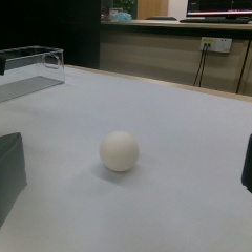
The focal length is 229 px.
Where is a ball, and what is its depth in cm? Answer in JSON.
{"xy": [119, 151], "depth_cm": 21.6}
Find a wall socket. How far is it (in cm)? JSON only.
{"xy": [216, 44], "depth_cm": 138.0}
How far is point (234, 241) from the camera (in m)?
0.163
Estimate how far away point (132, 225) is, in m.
0.177
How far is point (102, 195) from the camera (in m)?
0.206
